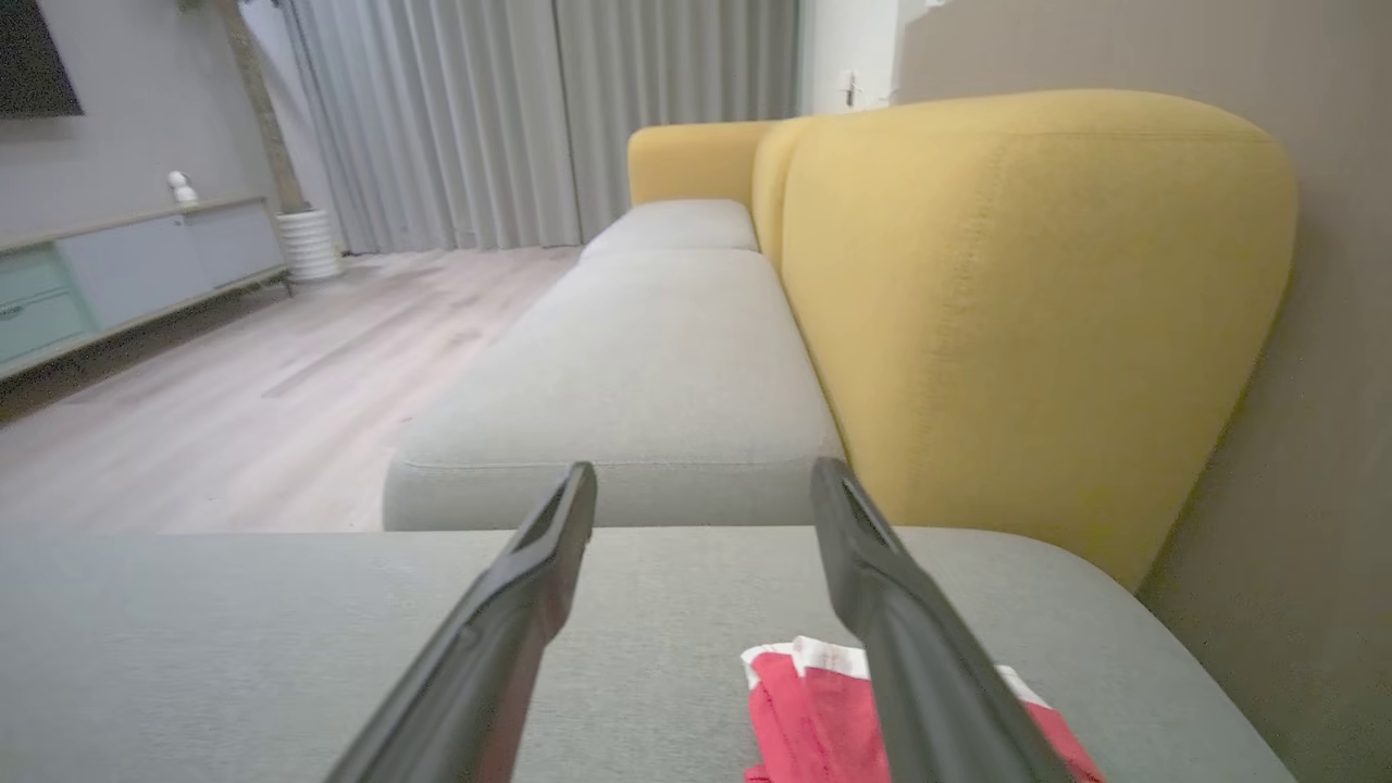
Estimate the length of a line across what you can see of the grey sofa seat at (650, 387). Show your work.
Physical span ~ 51.0 cm
Opposite edges: (448, 391), (818, 385)
Span in the image = sqrt((818 - 448)**2 + (391 - 385)**2) = 370 px
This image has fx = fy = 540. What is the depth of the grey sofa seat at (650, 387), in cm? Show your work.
Distance from the camera = focal length * physical span / span in the image = 540 * 51.0 / 370 = 74.4 cm
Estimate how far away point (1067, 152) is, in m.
0.39
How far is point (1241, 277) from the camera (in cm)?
40.2
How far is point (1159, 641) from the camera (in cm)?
34.9
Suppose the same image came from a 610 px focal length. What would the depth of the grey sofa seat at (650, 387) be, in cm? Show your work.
Distance from the camera = focal length * physical span / span in the image = 610 * 51.0 / 370 = 84.1 cm
